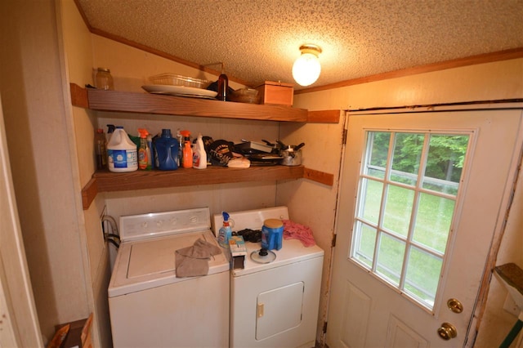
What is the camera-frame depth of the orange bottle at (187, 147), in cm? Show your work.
Edges: (185, 130), (187, 168)
Physical size parallel to the image plane ~ 24.8 cm
Size in pixels = sqrt((187 - 185)**2 + (168 - 130)**2) = 38 px
Focal length ~ 230 px
Depth = focal length * physical size / size in pixels = 230 * 24.8 / 38 = 150.1 cm
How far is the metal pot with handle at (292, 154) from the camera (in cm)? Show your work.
Edges: (280, 153), (302, 153)
Physical size parallel to the image plane ~ 17.3 cm
Size in pixels = 302 - 280 = 22 px
Depth = focal length * physical size / size in pixels = 230 * 17.3 / 22 = 180.9 cm
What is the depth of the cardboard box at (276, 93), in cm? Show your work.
Edges: (254, 87), (294, 90)
Physical size parallel to the image plane ~ 27.4 cm
Size in pixels = sqrt((294 - 254)**2 + (90 - 87)**2) = 40 px
Depth = focal length * physical size / size in pixels = 230 * 27.4 / 40 = 157.6 cm
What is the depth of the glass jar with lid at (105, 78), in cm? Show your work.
Edges: (104, 68), (104, 90)
Physical size parallel to the image plane ~ 12.8 cm
Size in pixels = 90 - 68 = 22 px
Depth = focal length * physical size / size in pixels = 230 * 12.8 / 22 = 133.8 cm
